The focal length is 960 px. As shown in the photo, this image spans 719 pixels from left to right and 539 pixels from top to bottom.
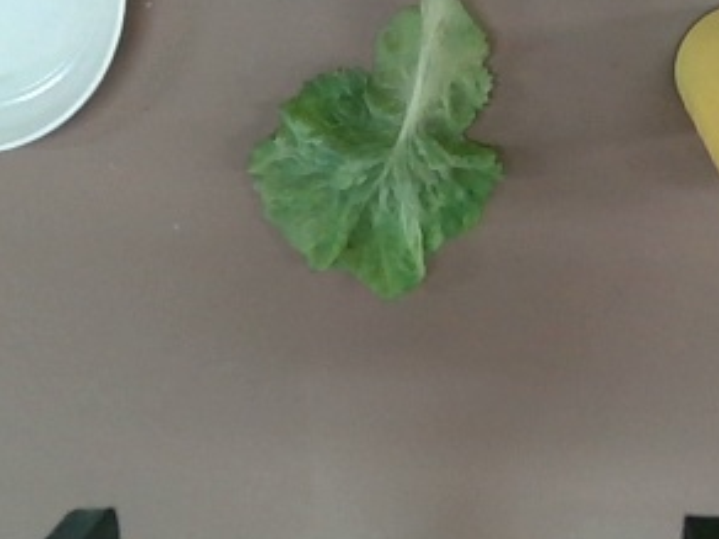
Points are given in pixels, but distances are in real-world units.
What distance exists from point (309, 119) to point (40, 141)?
14.7 cm

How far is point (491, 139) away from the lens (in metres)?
0.482

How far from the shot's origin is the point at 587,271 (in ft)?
1.672

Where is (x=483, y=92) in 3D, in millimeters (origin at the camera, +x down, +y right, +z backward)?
(-86, 61, -457)

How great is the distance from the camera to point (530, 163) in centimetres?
48.5

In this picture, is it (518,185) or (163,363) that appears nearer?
(518,185)

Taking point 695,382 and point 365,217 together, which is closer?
point 365,217

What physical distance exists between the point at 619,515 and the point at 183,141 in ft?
1.123

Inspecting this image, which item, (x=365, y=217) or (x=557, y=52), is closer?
(x=557, y=52)

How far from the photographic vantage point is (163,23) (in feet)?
1.564

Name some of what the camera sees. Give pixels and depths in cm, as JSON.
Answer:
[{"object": "lettuce", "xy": [385, 161], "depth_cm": 47.6}]

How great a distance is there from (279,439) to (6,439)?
0.169 meters

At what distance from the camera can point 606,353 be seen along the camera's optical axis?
532mm

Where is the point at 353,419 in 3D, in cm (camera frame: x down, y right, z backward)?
(8.8, -0.2, -57.7)

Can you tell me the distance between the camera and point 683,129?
0.463m

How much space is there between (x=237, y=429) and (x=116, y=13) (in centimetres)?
25.7

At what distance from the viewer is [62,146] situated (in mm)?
517

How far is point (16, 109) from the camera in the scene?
498mm
